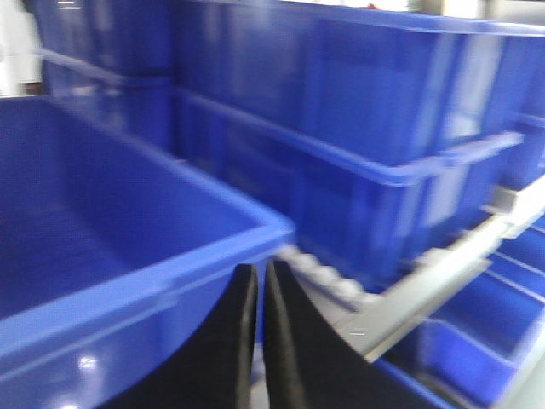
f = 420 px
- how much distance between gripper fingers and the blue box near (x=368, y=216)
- approximately 15.7 in
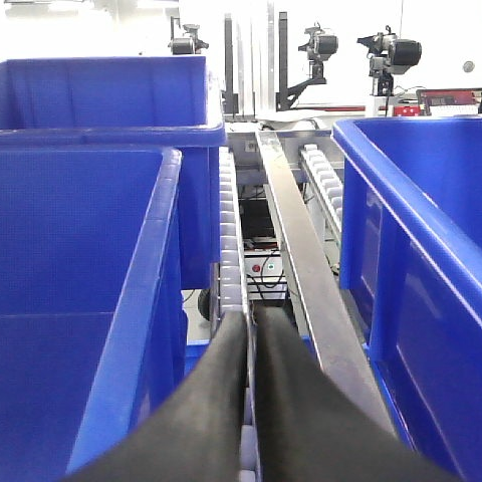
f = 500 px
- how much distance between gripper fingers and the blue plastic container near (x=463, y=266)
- approximately 5.1 in
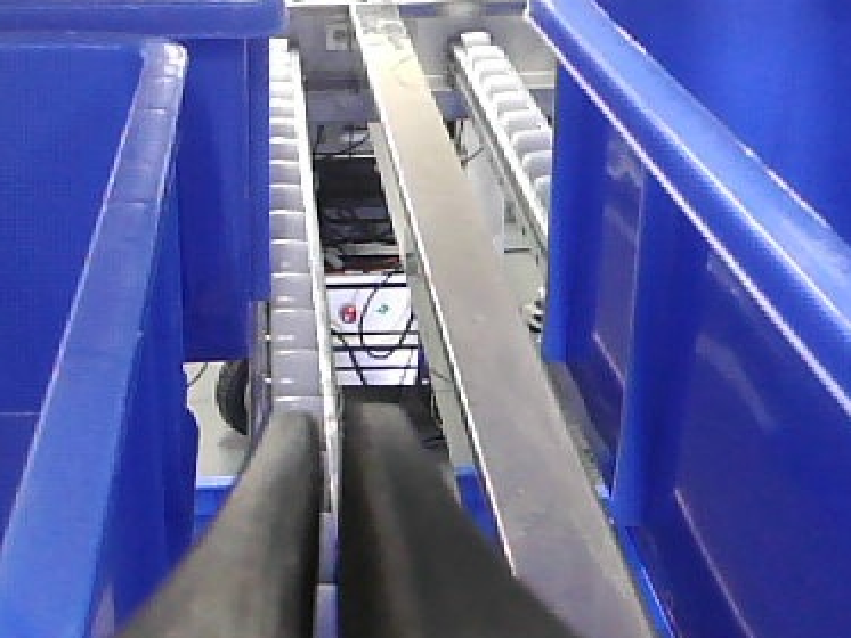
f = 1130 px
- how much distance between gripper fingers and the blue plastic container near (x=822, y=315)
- approximately 5.2 in
